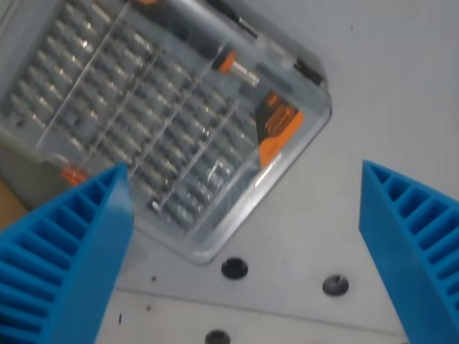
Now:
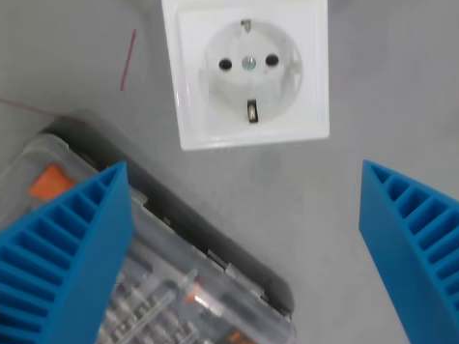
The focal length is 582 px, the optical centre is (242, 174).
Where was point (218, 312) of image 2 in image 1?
[256, 79]
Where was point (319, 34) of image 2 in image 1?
out of view
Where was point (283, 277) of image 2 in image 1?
[314, 52]
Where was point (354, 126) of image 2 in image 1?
out of view
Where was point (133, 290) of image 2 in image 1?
[173, 65]
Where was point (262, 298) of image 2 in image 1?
[295, 66]
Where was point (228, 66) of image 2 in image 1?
out of view
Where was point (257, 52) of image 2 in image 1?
out of view
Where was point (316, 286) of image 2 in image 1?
[347, 58]
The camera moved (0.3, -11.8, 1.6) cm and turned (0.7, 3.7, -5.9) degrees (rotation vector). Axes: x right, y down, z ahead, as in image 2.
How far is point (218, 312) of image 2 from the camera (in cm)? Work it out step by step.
In image 1: (256, 79)
Lens distortion: small
Without the rotation = (256, 79) rotated by (-0.7, -3.7, 5.9) degrees = (228, 86)
Shift in y = 86 - 312 = -226 px
Pixels from centre = 86 - 174 = -88 px
Depth = (focal length × move down - pixels from centre × move ahead) / shift = (582 × (-11.8) - (-88) × 1.6) / (-226) = (-6867.6 - (-140.8)) / (-226) = -6726.8 / (-226) = 29.8 cm
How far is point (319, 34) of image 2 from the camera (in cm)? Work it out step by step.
In image 1: out of view, so can't triangulate
Depth ≈ 21.6 cm
